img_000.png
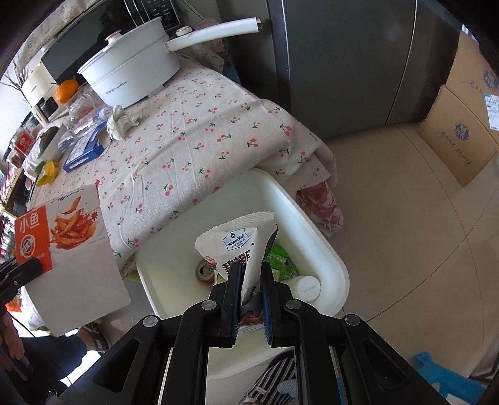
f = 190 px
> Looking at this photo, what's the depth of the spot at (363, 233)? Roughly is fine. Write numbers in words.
Forty-five centimetres.
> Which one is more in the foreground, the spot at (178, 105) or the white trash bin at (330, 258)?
The white trash bin at (330, 258).
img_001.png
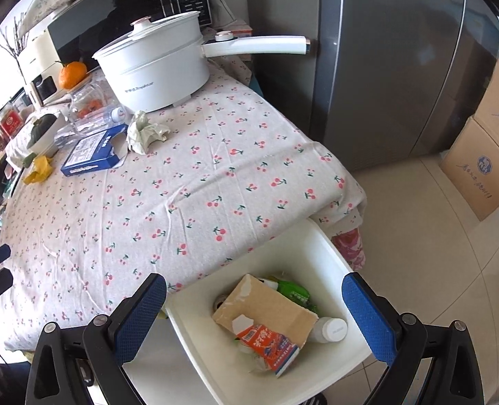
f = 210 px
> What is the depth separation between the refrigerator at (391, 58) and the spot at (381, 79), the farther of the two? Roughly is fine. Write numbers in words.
Four centimetres.
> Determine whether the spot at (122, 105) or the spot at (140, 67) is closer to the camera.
The spot at (140, 67).
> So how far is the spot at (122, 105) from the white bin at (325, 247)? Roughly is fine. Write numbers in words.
Forty-seven centimetres.
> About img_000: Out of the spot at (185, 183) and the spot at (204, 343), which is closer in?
The spot at (204, 343).
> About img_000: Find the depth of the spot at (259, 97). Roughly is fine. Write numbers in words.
Fifty-seven centimetres.
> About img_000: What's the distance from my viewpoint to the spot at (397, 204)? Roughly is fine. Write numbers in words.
Forty-six centimetres.
